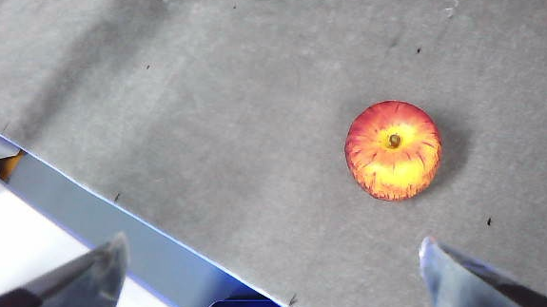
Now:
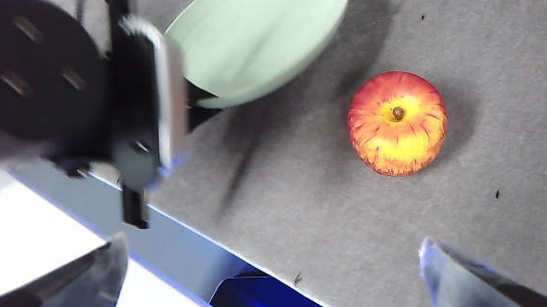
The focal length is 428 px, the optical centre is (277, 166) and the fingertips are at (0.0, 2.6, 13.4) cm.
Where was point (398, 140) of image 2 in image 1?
[395, 166]
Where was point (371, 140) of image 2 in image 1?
[368, 165]
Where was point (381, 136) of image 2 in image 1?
[378, 162]
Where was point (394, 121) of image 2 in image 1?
[391, 147]
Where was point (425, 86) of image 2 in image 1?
[421, 116]
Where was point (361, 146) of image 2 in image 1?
[359, 171]
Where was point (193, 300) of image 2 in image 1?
out of view
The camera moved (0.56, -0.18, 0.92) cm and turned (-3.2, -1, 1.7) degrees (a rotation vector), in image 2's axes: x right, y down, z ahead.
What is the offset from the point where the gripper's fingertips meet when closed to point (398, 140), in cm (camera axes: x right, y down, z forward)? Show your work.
Match in image 1: (395, 166)
Lens distortion: small
Without the rotation = (395, 166) rotated by (3.2, 1, -1.7) degrees = (403, 138)
Shift in x = 403 - 398 = 5 px, too small to triangulate
Depth ≈ 28.4 cm
Right of the camera = (x - centre x) * depth / focal length = (398 - 277) * 28.4 / 428 = 8.0 cm
Down from the camera = (y - centre y) * depth / focal length = (140 - 166) * 28.4 / 428 = -1.7 cm
Offset = (right, down, depth) - fingertips = (8.0, -1.7, 28.4) - (0.0, 2.6, 13.4) = (8.0, -4.3, 15.0) cm
If I closed now, would that point be between the fingertips? no
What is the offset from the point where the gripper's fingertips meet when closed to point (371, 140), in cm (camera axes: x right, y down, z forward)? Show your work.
Match in image 1: (368, 165)
Lens distortion: small
Without the rotation = (368, 165) rotated by (3.2, 1, -1.7) degrees = (376, 138)
Shift in x = 376 - 371 = 5 px, too small to triangulate
Depth ≈ 29.1 cm
Right of the camera = (x - centre x) * depth / focal length = (371 - 277) * 29.1 / 428 = 6.4 cm
Down from the camera = (y - centre y) * depth / focal length = (140 - 166) * 29.1 / 428 = -1.8 cm
Offset = (right, down, depth) - fingertips = (6.4, -1.8, 29.1) - (0.0, 2.6, 13.4) = (6.4, -4.4, 15.7) cm
If I closed now, would that point be between the fingertips? no
